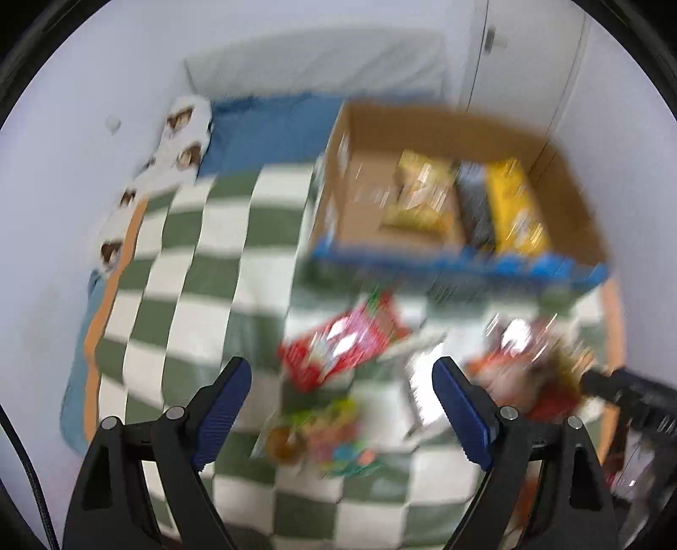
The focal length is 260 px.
### Is point (197, 154) farther from the camera than the green-and-white checked blanket at (203, 254), or is it the other way around?
point (197, 154)

### At what distance from the camera does the blue sheet at (271, 131) appear?
39.6 inches

### Find the depth of the cardboard box at (368, 203).
12.4 inches

